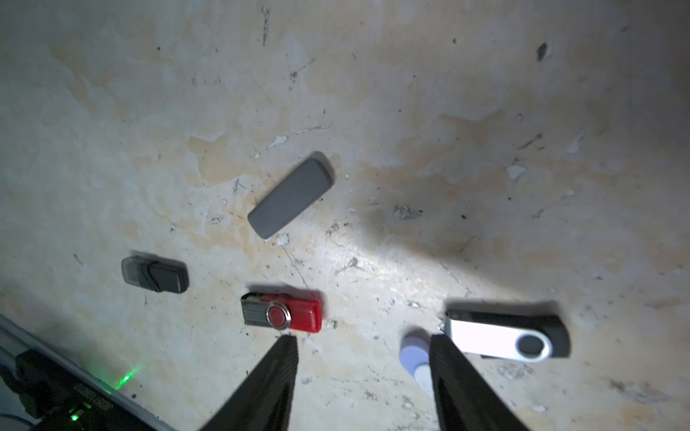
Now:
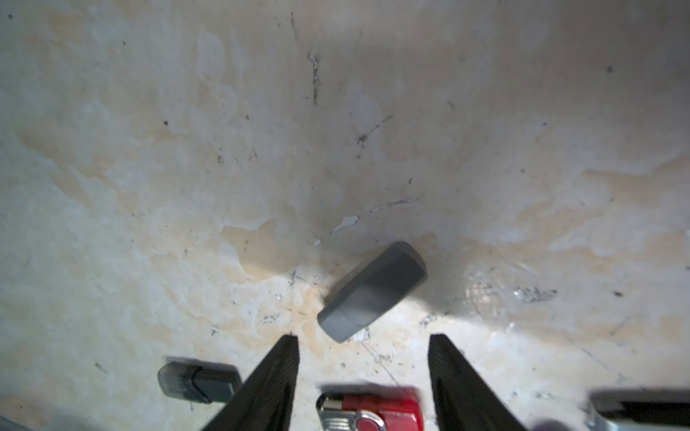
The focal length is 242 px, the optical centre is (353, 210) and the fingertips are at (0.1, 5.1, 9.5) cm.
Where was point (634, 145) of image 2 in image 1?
[471, 97]
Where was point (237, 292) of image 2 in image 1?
[194, 194]
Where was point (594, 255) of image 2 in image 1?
[447, 183]
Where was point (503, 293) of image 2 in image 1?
[385, 210]
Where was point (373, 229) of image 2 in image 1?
[297, 148]
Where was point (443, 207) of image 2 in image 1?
[346, 135]
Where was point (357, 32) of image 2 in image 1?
out of view
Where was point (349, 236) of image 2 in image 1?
[280, 152]
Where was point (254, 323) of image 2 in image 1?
[203, 223]
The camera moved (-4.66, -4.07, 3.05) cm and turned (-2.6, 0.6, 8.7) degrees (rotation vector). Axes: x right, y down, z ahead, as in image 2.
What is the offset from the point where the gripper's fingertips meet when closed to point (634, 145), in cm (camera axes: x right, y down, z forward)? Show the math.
Match in image 1: (471, 97)
Lens distortion: small
Without the rotation = (471, 97) rotated by (2.6, -0.6, -8.7) degrees = (451, 67)
Shift in x = 451 − 634 = -183 px
Pixels from centre = 451 − 353 = 98 px
Depth = (focal length × move right − pixels from centre × move ahead) ÷ shift = (242 × (-4.66) − 98 × 3.05) ÷ (-183) = (-1127.72 − 298.9) ÷ (-183) = -1426.62 ÷ (-183) = 7.8 cm
Right of the camera = (x − centre x) × depth ÷ focal length = (634 − 353) × 7.8 ÷ 242 = 9.1 cm
Down from the camera = (y − centre y) × depth ÷ focal length = (145 − 210) × 7.8 ÷ 242 = -2.1 cm
From the fingertips = (right, down, depth) − fingertips = (9.1, -2.1, 7.8) − (0.1, 5.1, 9.5) = (9.0, -7.2, -1.7) cm
Is that point where the fingertips would close? no
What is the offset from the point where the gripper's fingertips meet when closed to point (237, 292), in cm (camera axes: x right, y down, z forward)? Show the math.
Match in image 1: (194, 194)
Lens distortion: small
Without the rotation = (194, 194) rotated by (2.6, -0.6, -8.7) degrees = (189, 208)
Shift in y = 208 − 292 = -84 px
Pixels from centre = 208 − 210 = -2 px
Depth = (focal length × move down − pixels from centre × move ahead) ÷ shift = (242 × (-4.07) − (-2) × 3.05) ÷ (-84) = (-984.94 − (-6.1)) ÷ (-84) = -978.84 ÷ (-84) = 11.7 cm
Right of the camera ≈ -5.6 cm
Down from the camera ≈ 3.7 cm
From the fingertips = (right, down, depth) − fingertips = (-5.6, 3.7, 11.7) − (0.1, 5.1, 9.5) = (-5.7, -1.4, 2.2) cm
Is that point where the fingertips would close? no
